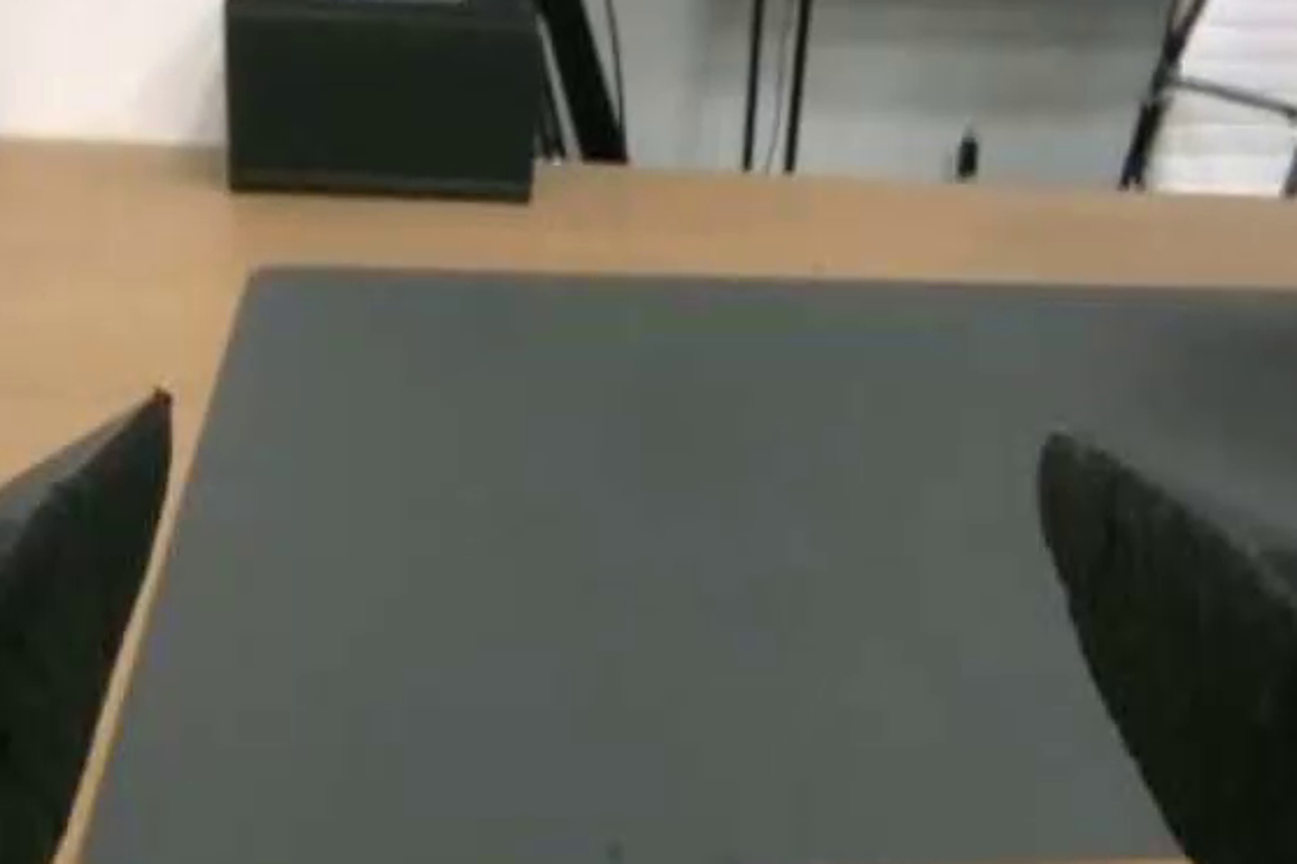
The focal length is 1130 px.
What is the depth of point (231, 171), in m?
0.734
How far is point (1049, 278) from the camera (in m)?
0.677
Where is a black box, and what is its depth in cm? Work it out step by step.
Location: (355, 94)
Endpoints: (228, 82), (540, 95)
Size in the image = √((540 − 228)² + (95 − 82)²) = 312 px
Real size ≈ 19.8 cm
Depth = focal length × real size ÷ size in the image = 1130 × 19.8 ÷ 312 = 71.7 cm
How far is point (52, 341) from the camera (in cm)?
52.2
